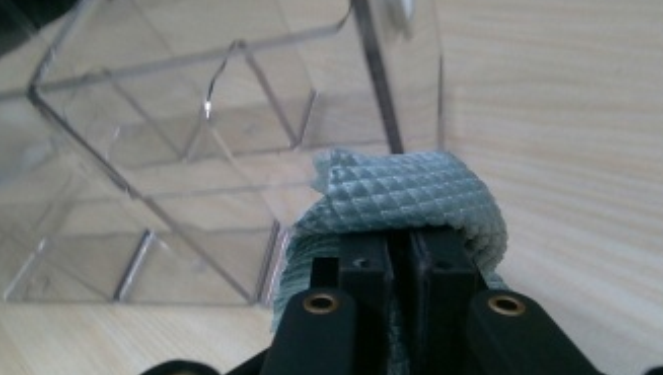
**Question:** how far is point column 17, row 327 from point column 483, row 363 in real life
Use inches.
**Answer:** About 10.0 in apart.

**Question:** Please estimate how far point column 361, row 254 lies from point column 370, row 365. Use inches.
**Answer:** That's roughly 0.8 in.

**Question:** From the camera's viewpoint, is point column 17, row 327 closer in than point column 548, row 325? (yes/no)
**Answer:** no

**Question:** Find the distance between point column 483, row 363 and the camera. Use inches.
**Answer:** 2.4 in.

